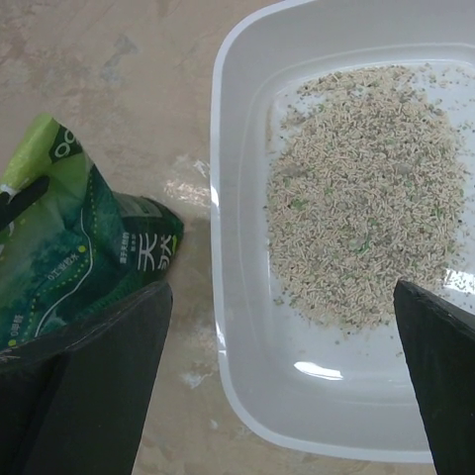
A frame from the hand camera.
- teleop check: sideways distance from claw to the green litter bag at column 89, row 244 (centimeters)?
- 13.5 cm left
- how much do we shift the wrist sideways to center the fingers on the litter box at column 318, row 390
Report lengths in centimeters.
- 3.1 cm right
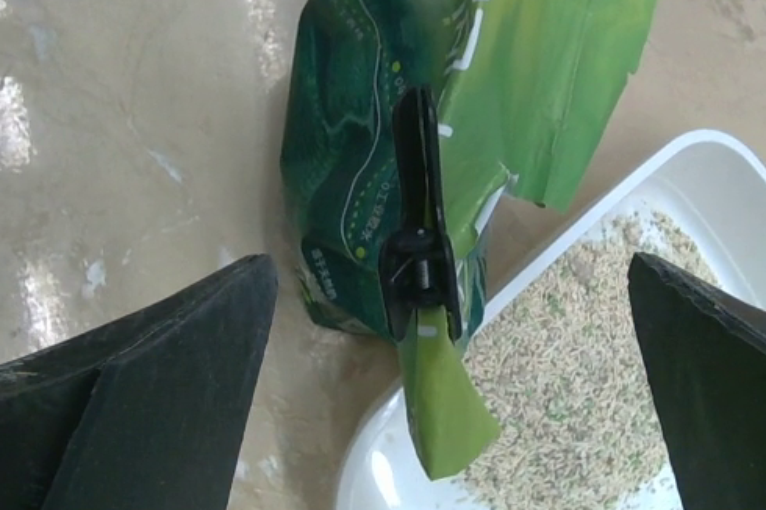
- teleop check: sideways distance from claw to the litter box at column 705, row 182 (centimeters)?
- 18.1 cm right
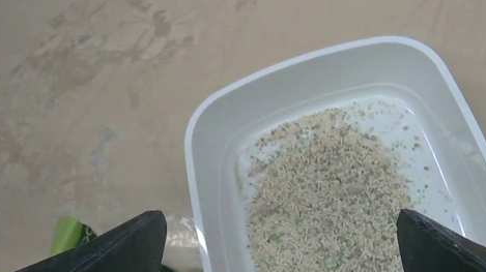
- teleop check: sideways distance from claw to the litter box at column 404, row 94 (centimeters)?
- 14.0 cm right
